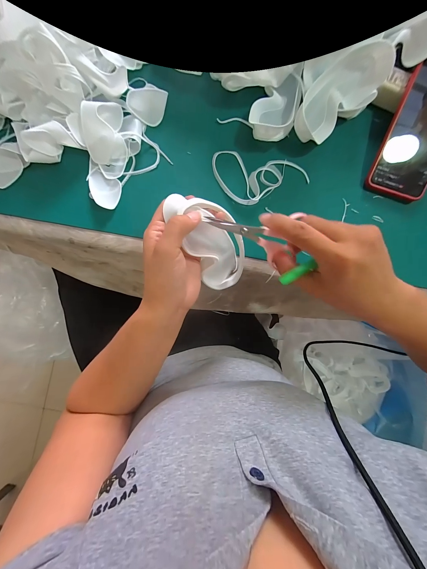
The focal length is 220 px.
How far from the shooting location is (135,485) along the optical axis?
0.572 feet

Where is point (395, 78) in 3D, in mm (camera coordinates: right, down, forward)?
(248, -280, 300)

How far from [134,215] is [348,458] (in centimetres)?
36.5

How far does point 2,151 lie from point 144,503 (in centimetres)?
46.0

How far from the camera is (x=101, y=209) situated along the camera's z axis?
1.013 ft

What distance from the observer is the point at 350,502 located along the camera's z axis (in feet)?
0.52

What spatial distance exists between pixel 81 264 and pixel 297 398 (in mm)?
392

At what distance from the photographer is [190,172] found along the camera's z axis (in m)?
0.32

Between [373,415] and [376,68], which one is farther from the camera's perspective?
[373,415]

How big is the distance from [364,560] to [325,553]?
0.76 inches

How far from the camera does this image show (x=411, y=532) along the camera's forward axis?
14.8cm

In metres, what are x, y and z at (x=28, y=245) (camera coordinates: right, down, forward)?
(-0.302, -0.063, 0.361)

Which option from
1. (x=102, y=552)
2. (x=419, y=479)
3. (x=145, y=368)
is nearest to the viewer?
(x=102, y=552)

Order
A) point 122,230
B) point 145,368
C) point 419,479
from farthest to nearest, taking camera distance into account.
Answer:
point 122,230
point 145,368
point 419,479

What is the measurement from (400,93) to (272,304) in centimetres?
35.7

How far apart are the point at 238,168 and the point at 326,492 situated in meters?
0.36

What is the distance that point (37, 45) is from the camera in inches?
10.94

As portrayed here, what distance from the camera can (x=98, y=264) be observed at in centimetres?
39.5

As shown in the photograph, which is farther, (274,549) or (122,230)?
(122,230)

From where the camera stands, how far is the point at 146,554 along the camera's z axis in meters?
0.14

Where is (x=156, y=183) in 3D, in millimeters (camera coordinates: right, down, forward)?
(-83, -148, 323)

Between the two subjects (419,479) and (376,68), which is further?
(376,68)

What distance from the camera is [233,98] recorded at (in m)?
0.33
